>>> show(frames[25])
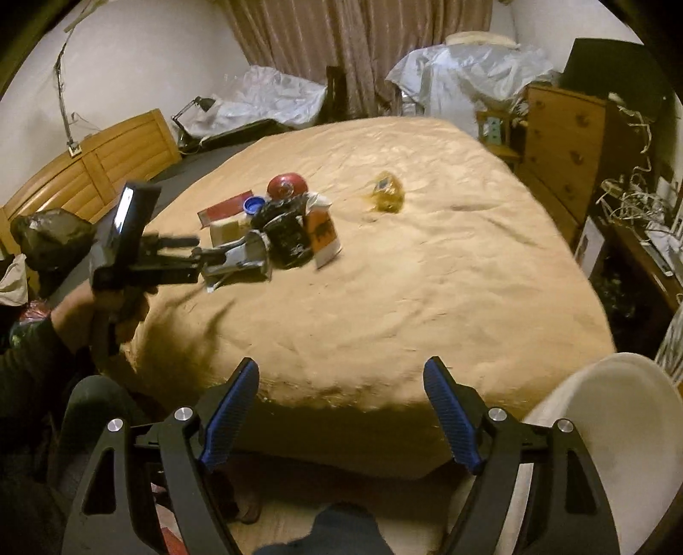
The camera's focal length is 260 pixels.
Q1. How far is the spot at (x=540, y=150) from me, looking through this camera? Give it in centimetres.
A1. 100.2 cm

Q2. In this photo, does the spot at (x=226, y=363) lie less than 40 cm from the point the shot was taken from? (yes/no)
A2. Yes

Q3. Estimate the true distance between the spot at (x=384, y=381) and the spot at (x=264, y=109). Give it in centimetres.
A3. 223.8 cm

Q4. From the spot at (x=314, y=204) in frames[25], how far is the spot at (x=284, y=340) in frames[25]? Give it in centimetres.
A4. 15.9 cm

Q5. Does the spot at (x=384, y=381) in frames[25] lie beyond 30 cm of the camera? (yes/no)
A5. No

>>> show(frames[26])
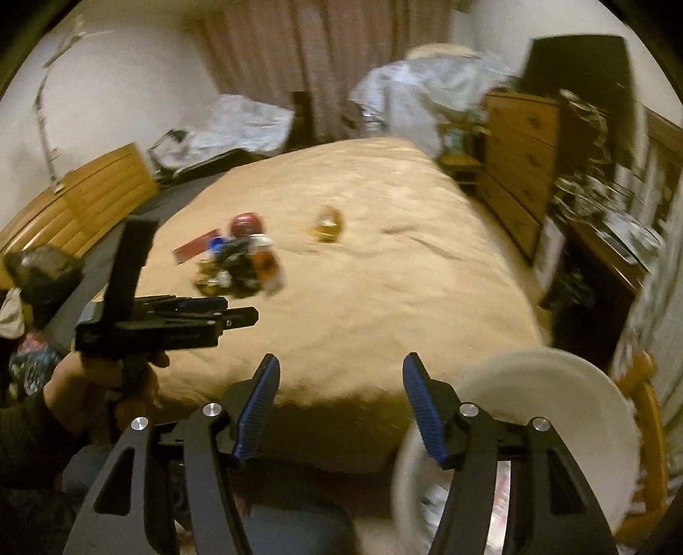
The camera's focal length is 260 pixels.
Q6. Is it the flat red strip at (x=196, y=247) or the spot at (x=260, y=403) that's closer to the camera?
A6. The spot at (x=260, y=403)

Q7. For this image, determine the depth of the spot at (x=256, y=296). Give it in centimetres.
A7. 40.2 cm

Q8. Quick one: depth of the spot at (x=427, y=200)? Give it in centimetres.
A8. 54.7 cm

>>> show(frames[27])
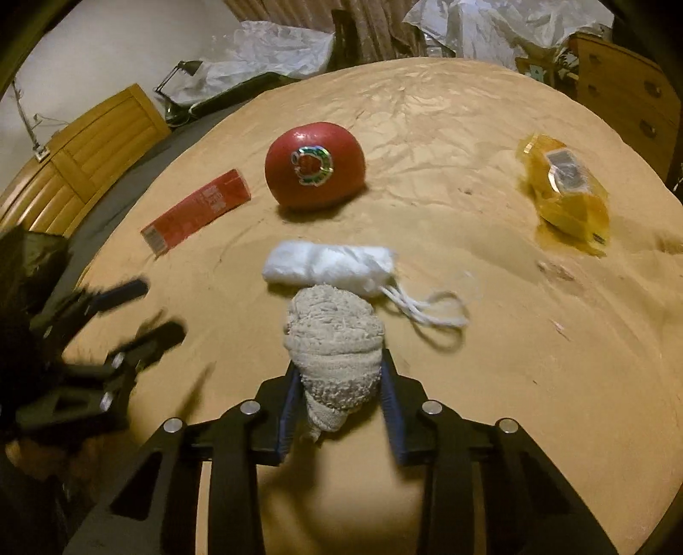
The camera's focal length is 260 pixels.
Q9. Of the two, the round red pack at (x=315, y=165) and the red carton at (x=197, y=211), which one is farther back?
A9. The red carton

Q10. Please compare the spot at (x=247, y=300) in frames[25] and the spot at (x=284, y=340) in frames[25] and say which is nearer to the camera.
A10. The spot at (x=284, y=340) in frames[25]

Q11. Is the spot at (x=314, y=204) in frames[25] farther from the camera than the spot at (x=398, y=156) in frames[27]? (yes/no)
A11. Yes

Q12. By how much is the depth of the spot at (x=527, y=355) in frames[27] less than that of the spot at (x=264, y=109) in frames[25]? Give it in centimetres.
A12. 158.0 cm

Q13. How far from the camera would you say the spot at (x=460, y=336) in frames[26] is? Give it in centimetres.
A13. 28.1 cm

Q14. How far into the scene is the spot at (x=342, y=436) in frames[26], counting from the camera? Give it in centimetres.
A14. 29.2 cm

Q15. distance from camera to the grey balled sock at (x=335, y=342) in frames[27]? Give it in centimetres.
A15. 10.4 cm

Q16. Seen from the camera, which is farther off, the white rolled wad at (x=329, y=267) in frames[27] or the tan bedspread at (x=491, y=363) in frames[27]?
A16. The white rolled wad

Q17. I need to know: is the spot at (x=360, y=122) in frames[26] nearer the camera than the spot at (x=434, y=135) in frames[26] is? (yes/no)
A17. No

